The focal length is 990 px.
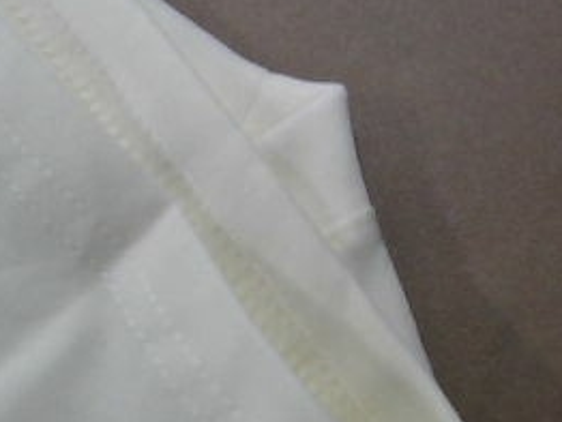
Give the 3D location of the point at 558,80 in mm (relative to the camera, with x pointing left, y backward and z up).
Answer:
(-49, -179, 23)

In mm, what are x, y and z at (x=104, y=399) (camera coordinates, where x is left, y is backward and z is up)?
(32, -175, -34)

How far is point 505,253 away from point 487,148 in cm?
1.9

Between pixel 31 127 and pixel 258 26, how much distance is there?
0.046 metres

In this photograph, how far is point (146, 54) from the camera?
0.187 meters

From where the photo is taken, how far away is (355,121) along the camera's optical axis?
18.2cm

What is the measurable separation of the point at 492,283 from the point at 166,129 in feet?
0.213

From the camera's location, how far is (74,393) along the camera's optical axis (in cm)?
17.6

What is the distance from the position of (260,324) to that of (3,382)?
0.158ft

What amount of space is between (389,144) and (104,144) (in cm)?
5.2

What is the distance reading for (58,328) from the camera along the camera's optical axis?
7.03 inches

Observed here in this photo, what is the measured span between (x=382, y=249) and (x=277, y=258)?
0.061 ft

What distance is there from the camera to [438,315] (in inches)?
6.82

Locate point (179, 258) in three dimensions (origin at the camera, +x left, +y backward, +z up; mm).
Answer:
(18, -178, -9)

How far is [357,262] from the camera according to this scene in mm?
174

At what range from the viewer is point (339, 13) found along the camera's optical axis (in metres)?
0.186

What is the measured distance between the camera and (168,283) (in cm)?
17.8

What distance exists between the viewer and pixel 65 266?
0.593ft
